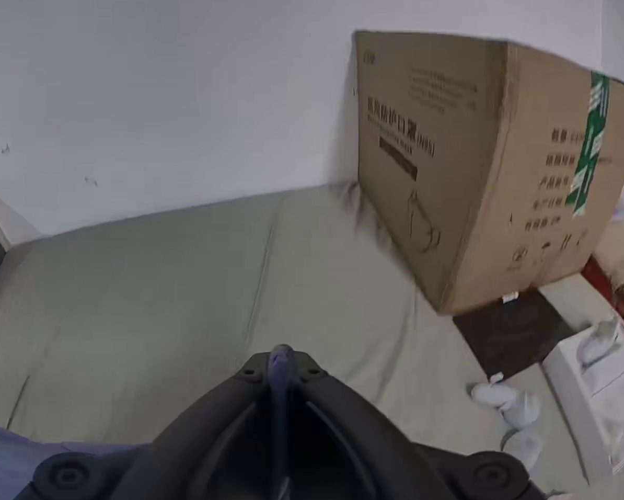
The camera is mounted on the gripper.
What's the camera's distance to point (30,352)? Use centimeters. 47.7 cm
Tell me the distance from the camera to point (176,227). Use centimeters. 85.2 cm
Compare the depth of point (435,329) and point (483,110); which is closer to the camera? Point (483,110)
Which one is less deep in the scene, point (405,388) or point (374,141)? Point (405,388)
